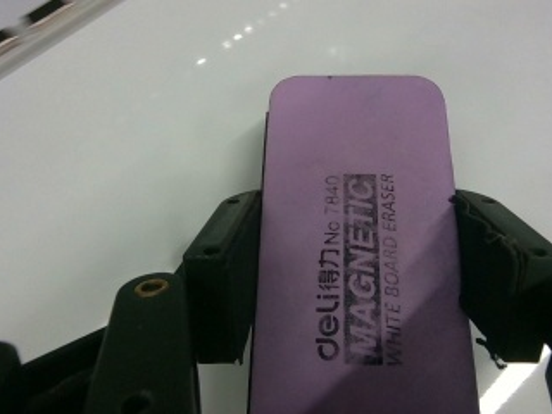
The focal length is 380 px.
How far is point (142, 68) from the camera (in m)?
0.148
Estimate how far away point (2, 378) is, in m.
0.050
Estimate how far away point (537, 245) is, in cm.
6.7
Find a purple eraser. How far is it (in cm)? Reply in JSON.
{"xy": [363, 351], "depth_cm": 7.8}
